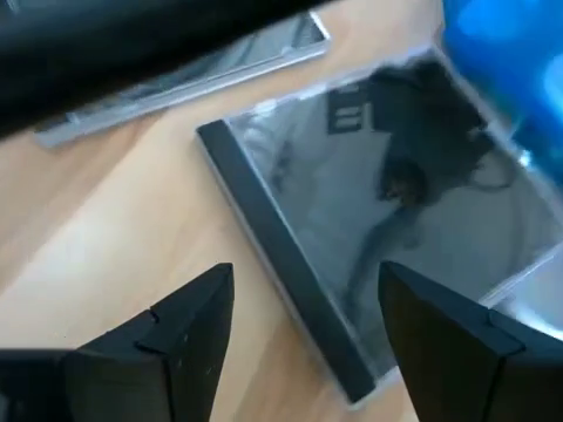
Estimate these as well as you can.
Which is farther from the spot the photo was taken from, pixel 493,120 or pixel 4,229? pixel 493,120
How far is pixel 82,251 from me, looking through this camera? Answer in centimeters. 14.2 cm
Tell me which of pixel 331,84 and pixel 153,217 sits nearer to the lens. pixel 153,217
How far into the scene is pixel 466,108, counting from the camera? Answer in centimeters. 22.0 cm
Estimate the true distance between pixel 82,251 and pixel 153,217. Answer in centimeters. 2.9 cm
